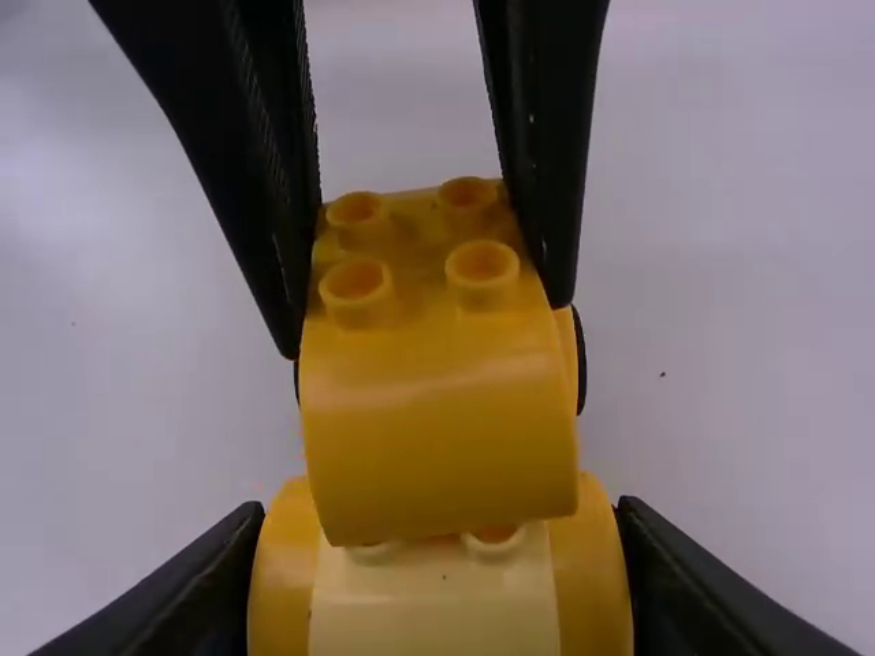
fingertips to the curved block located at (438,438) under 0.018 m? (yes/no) no
